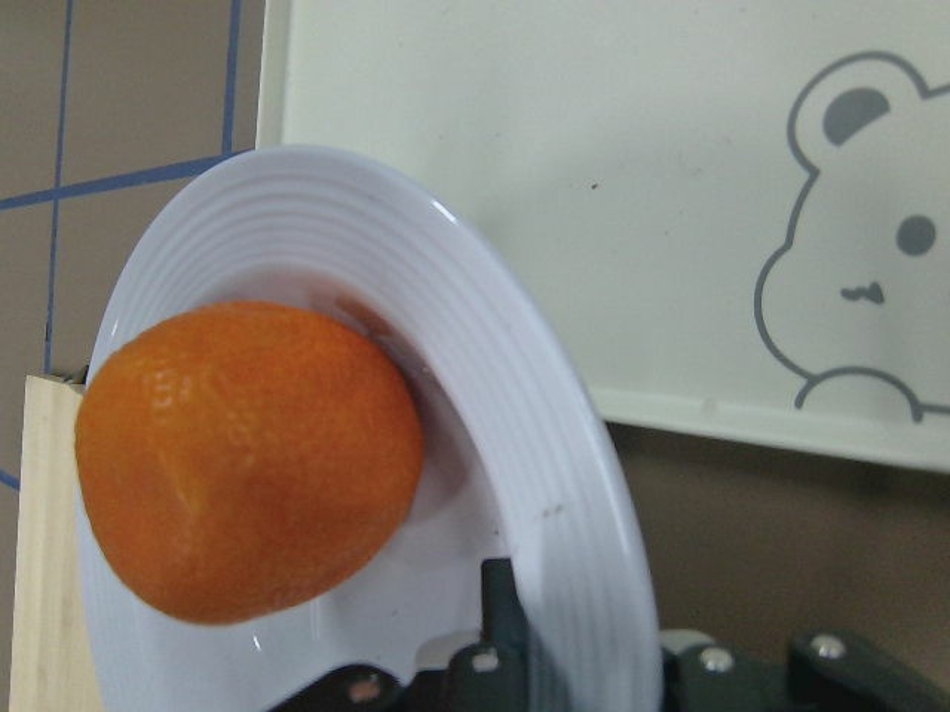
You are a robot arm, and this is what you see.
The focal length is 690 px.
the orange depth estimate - 5.5 inches.
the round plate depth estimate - 6.1 inches.
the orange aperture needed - 3.1 inches.
